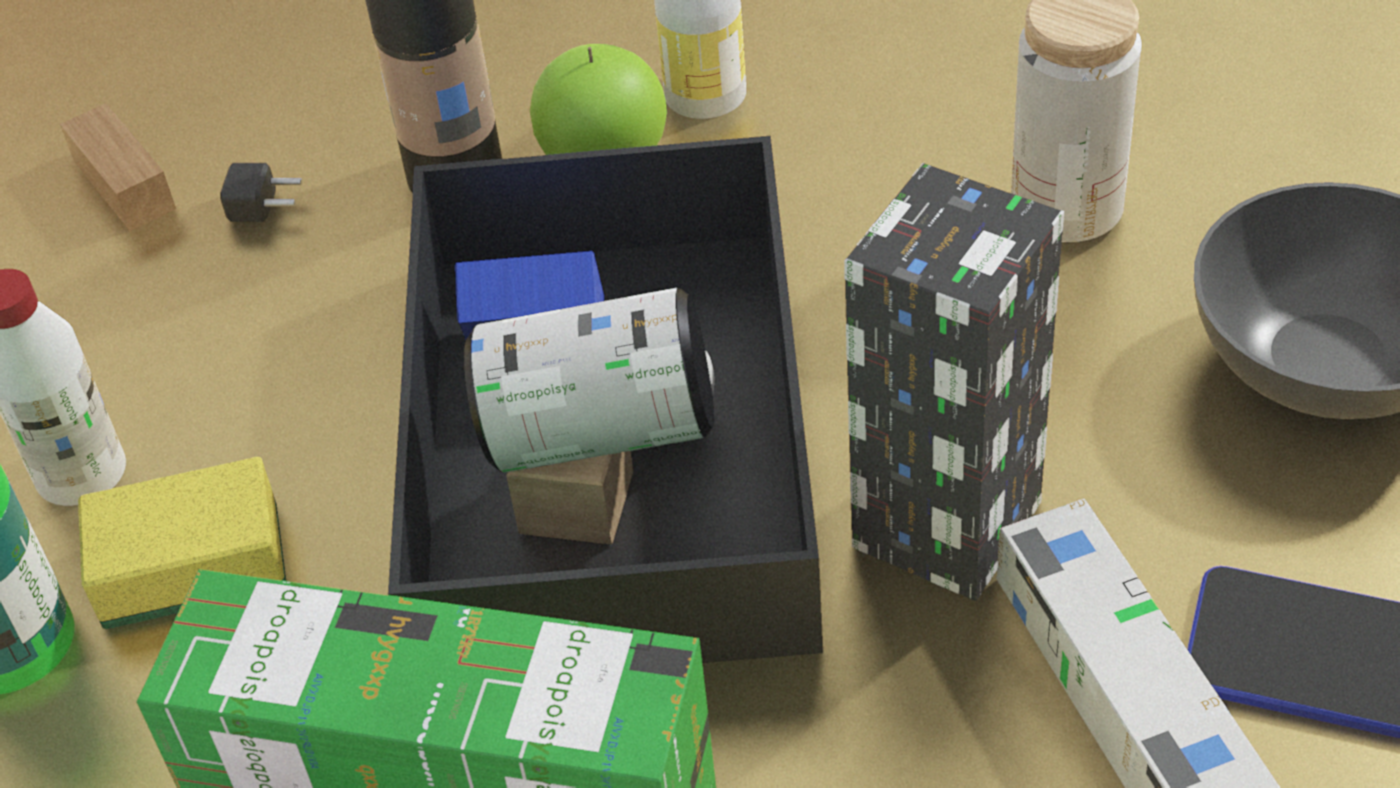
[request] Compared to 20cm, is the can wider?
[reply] No
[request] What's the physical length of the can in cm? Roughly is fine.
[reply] 11cm
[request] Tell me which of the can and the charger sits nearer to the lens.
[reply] The can
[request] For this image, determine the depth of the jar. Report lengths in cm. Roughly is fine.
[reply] 112cm
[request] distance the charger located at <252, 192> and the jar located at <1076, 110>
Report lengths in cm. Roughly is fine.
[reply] 48cm
